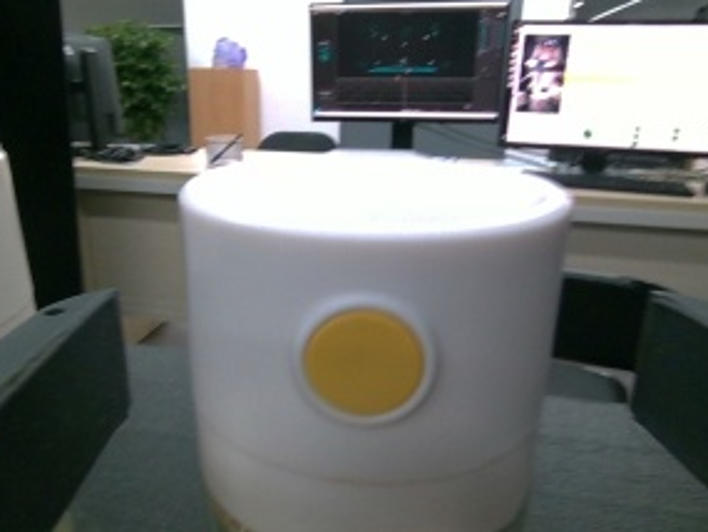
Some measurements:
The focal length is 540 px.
What's the spatial distance between point column 475, row 346 and point column 13, row 292? Report lengths in centimetres. ~9.8cm
How far away does point column 488, row 297 sit from the point where this was shot? Report lengths in centimetres. I'd say 6.4cm.
Based on this photo, what's the distance between point column 421, row 28 and point column 580, row 244? Report lengths in centimetres. roughly 78.8cm
Now find how far point column 488, row 297 is from point column 38, row 227. Report lengths in centimetres. About 149.0cm, straight-line.
Tell me the distance from the viewpoint to point column 580, row 244. Report lengths in centimetres. It's roughly 141.5cm from the lens.
From the camera, how far is point column 13, row 292? Report lengths in centimetres. Roughly 11.1cm from the viewpoint.
I'd like the distance from the camera to point column 475, row 346. Report lengths in centimetres. Close to 6.6cm.
Distance of point column 649, row 498 from the lens? Report lengths in centimetres. I'd say 20.2cm.
